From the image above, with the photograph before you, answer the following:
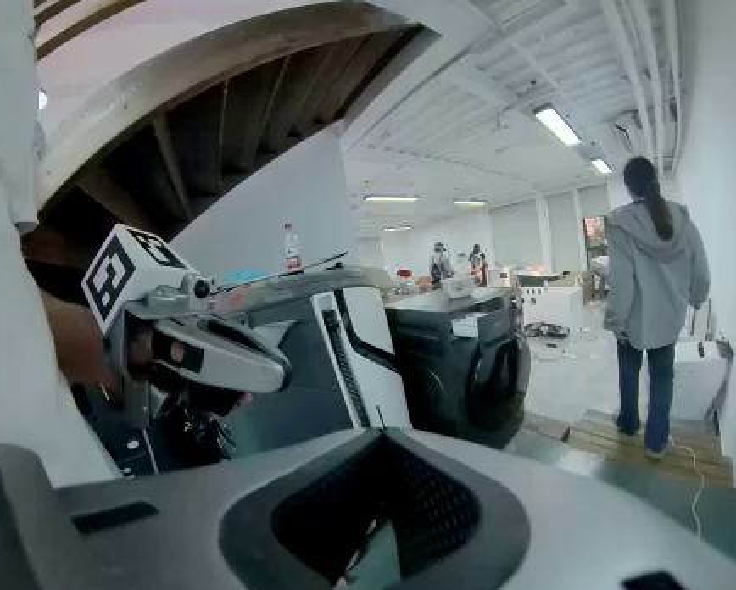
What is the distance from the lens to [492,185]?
4645mm

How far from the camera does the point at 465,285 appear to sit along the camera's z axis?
3.851 feet

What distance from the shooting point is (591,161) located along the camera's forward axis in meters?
3.107

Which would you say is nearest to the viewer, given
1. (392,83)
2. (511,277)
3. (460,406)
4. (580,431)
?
(460,406)

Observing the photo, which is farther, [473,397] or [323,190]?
[323,190]

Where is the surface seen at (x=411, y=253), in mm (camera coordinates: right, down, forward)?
(959, -936, 5636)

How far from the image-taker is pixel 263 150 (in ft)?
5.798

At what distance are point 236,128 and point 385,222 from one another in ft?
13.360

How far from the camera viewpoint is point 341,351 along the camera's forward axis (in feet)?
2.455

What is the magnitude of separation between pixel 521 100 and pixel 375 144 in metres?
1.760

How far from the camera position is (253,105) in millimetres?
1050

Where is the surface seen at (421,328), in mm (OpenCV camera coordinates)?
(223, 138, 1049)

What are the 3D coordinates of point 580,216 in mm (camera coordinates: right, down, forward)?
(4454, -1741, 4305)

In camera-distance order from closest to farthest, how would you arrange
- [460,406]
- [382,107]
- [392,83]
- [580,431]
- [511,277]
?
[460,406] < [580,431] < [392,83] < [382,107] < [511,277]

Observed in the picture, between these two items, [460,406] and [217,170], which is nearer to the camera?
[460,406]

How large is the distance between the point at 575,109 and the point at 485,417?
3.391 m

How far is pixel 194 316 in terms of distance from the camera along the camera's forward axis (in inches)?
7.83

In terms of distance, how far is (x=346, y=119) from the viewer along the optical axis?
2.119 meters

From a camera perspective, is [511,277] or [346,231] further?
[511,277]

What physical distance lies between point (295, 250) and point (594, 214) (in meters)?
6.190

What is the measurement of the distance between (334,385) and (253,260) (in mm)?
1450

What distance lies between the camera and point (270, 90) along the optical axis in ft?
3.190

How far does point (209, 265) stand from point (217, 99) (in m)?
1.180
